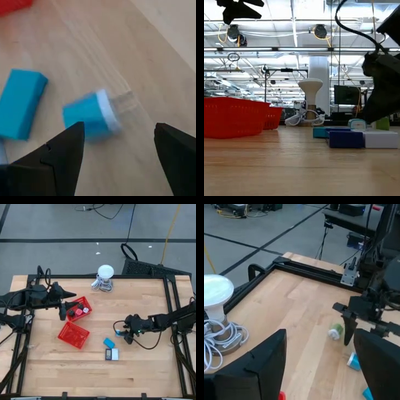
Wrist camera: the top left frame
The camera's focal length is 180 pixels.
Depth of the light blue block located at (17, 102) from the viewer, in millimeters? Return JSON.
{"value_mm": 159}
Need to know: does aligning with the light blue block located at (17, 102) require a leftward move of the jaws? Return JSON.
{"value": true}
